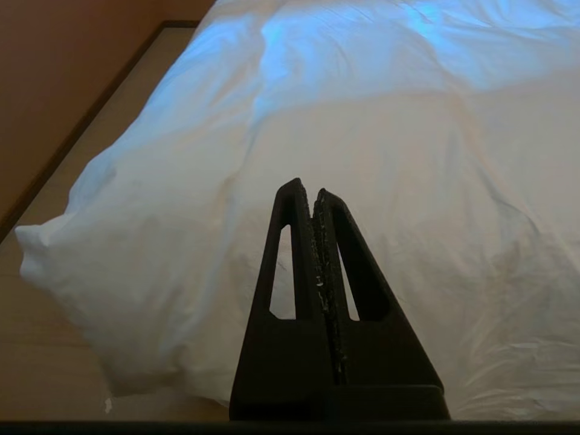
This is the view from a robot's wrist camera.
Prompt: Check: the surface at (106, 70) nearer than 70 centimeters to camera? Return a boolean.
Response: False

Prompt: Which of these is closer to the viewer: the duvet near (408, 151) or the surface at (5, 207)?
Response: The duvet near (408, 151).

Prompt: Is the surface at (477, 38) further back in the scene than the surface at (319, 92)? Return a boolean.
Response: True

